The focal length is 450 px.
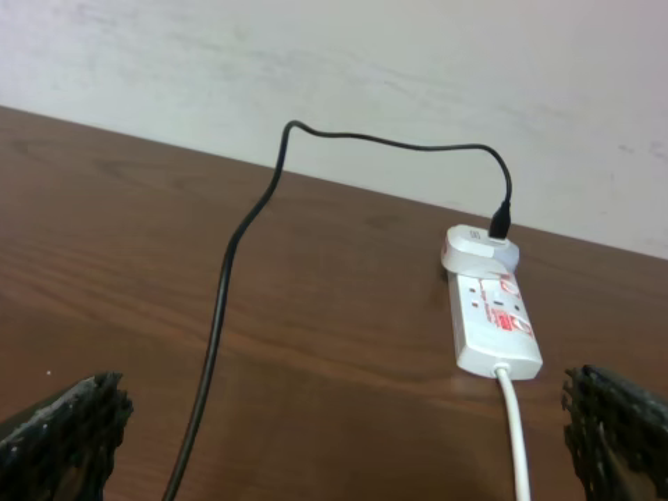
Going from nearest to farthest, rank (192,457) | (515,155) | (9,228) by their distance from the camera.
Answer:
(192,457)
(9,228)
(515,155)

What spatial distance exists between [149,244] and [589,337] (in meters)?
0.420

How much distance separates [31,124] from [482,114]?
0.611 metres

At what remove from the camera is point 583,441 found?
0.301 ft

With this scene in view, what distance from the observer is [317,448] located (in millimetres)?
273

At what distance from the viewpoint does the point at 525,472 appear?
277mm

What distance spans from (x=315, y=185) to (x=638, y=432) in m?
0.546

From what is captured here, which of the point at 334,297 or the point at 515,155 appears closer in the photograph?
the point at 334,297

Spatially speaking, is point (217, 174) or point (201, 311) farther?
point (217, 174)

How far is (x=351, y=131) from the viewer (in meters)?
0.589

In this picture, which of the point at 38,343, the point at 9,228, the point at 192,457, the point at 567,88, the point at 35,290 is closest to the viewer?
the point at 192,457

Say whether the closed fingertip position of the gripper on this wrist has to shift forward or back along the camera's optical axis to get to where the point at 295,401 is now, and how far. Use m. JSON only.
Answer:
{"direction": "forward", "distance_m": 0.206}

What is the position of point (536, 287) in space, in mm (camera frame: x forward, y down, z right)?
(476, 39, 214)

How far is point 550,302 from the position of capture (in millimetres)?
456

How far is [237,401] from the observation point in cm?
29.3

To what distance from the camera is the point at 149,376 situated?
29.8 centimetres

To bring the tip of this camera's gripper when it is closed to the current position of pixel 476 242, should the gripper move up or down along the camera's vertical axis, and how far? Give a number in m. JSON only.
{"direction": "up", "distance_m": 0.041}

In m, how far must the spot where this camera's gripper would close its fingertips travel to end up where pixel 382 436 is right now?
0.213

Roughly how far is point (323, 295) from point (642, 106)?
1.494 feet

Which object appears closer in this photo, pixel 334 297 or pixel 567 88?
pixel 334 297

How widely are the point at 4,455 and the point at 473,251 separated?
0.389 meters

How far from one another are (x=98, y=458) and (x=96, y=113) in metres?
0.643

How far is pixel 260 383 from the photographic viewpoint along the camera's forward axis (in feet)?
1.012

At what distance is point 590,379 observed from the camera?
0.089 m

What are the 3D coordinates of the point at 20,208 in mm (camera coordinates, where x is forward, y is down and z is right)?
(443, -42, -310)

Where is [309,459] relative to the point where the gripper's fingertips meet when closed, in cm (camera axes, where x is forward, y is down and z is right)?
(17.1, 8.9, -1.4)

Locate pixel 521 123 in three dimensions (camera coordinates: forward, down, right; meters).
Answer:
(0.560, -0.159, 0.234)
